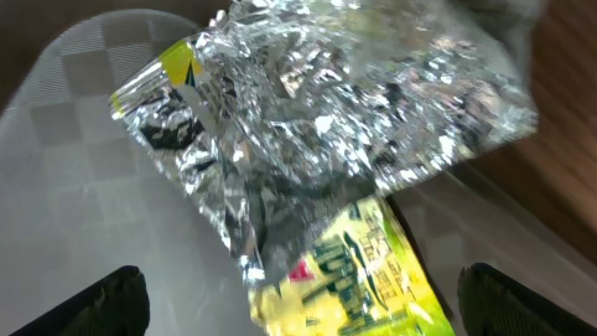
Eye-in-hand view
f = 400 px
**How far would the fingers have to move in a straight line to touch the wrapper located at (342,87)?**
4.8cm

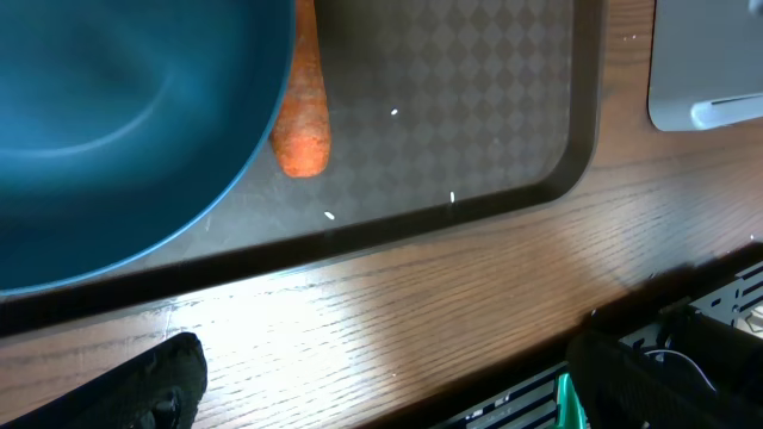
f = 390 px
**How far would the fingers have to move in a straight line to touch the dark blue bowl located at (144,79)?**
16.1cm

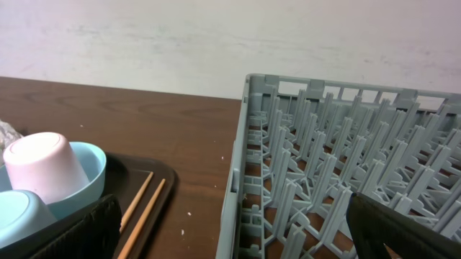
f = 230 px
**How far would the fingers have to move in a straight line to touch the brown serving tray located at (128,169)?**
30.1cm

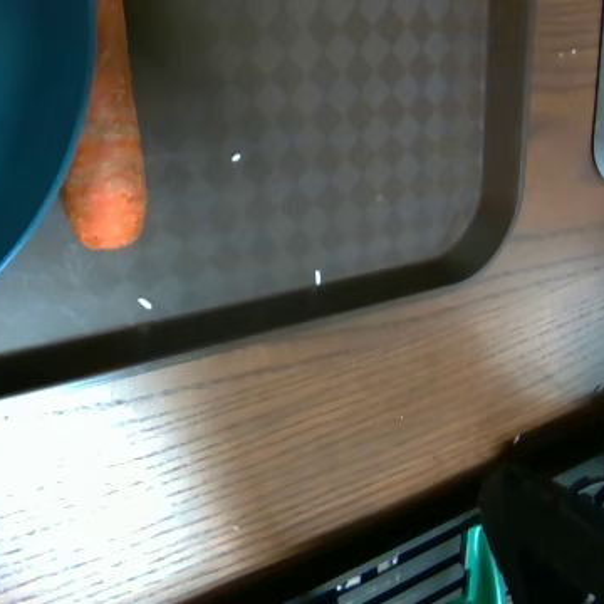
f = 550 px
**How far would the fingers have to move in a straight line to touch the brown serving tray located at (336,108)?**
19.1cm

